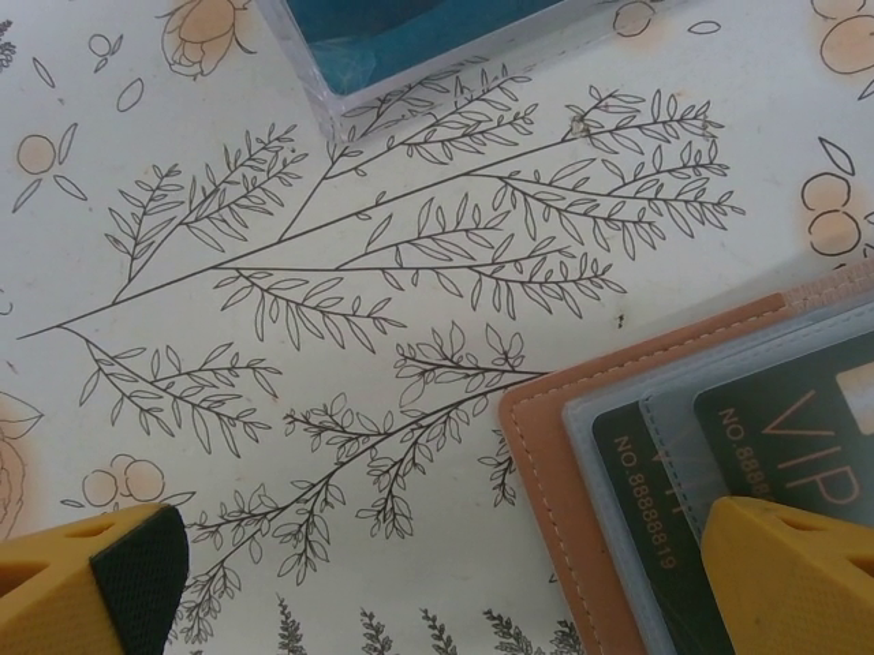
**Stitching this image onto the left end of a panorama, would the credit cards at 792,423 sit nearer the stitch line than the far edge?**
yes

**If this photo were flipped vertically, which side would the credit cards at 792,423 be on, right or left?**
right

